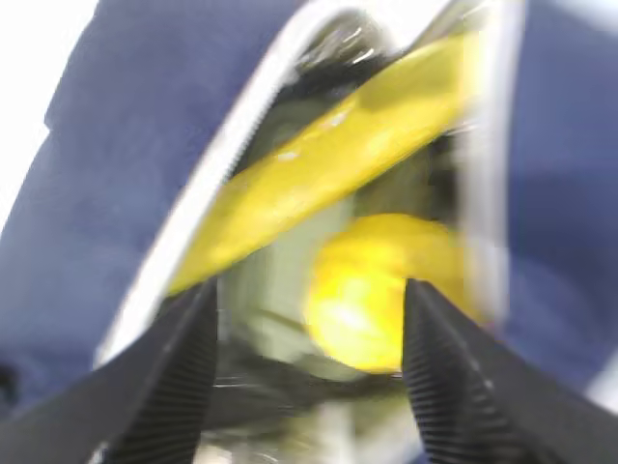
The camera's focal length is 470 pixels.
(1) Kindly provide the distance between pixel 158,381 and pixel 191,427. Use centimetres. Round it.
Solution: About 3 cm
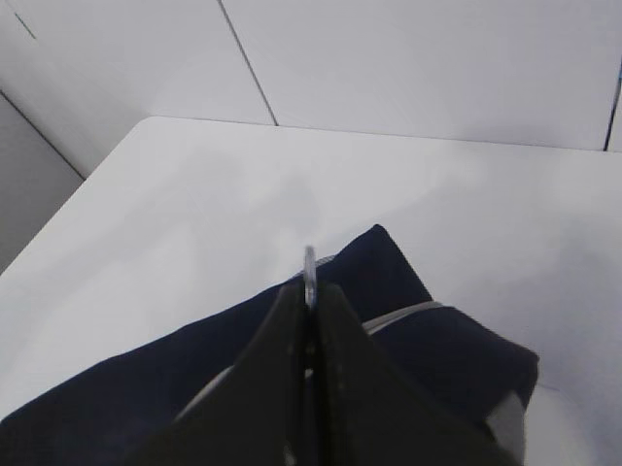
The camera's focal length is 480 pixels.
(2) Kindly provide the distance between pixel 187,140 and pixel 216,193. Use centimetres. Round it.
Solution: About 15 cm
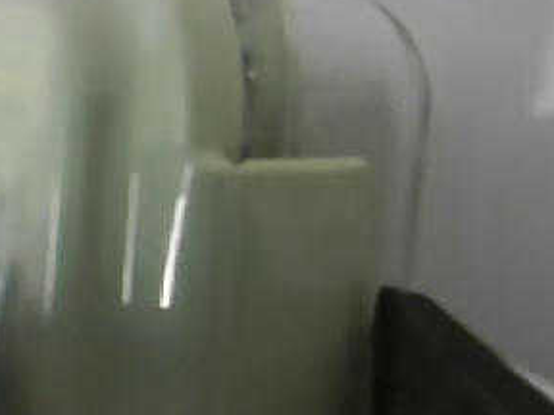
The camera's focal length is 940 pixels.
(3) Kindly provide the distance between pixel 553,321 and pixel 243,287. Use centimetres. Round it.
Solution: About 5 cm
